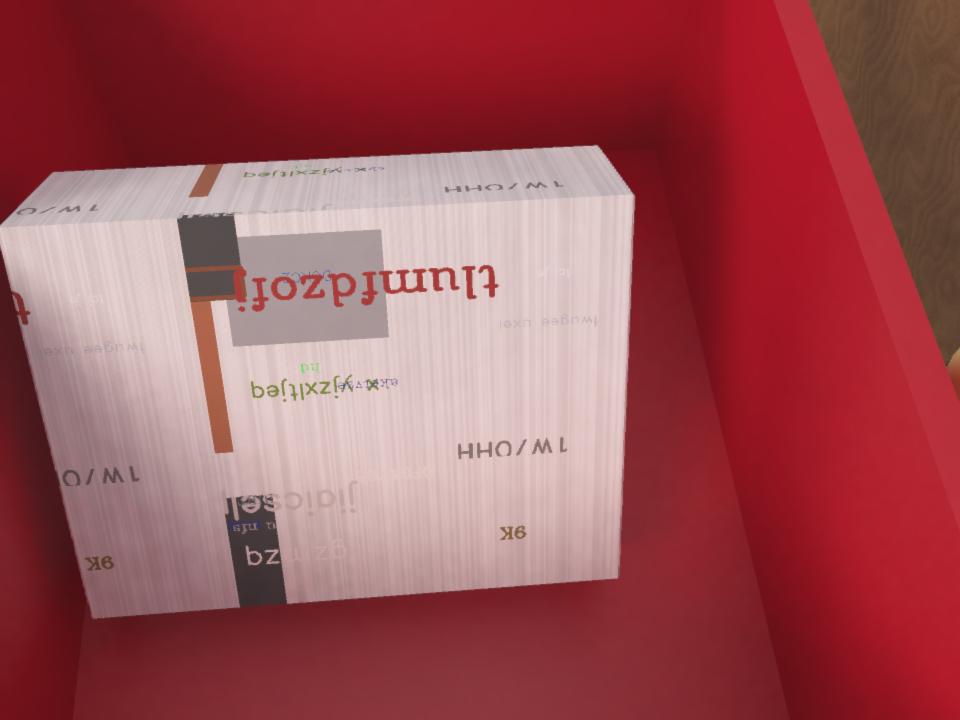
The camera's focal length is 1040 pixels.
> From this vantage point, how far off is the box at (331,373)?
A) 35.2 centimetres
B) 8.3 centimetres
C) 17.1 centimetres
D) 4.1 centimetres
A
> Of point (507,143) and point (339,22), is the latter farther from the camera?
A) Yes
B) No
B
> For point (735,522) and point (19,186), whose distance to the camera is larger?
A) point (19,186)
B) point (735,522)
B
> How far does the camera sit from point (16,538)?
A) 35.5 centimetres
B) 211.7 centimetres
C) 116.8 centimetres
D) 64.4 centimetres
A
> nearer the camera? point (182,82) or point (363,303)
A) point (363,303)
B) point (182,82)
A
> what's the real distance the box at (331,373) to point (19,186)
A) 13.8 centimetres
B) 29.9 centimetres
A
